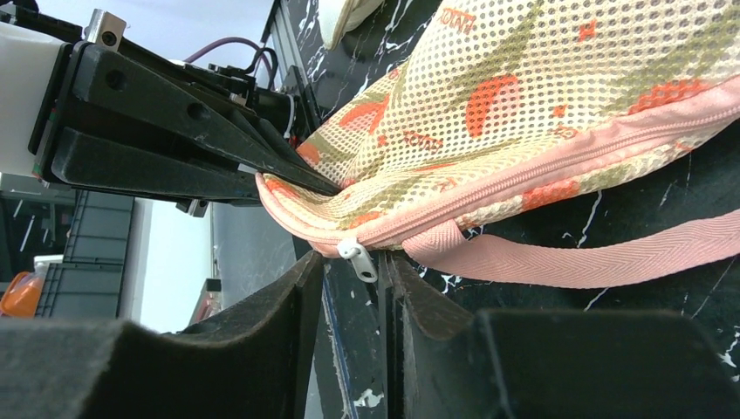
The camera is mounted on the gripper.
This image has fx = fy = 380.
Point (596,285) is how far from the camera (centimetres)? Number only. 15.7
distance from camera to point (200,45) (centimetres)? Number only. 71.5
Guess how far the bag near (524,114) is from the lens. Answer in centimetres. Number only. 15.0
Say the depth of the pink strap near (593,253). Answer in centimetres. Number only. 15.8
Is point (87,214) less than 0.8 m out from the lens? No
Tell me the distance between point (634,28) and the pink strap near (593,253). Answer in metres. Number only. 0.085
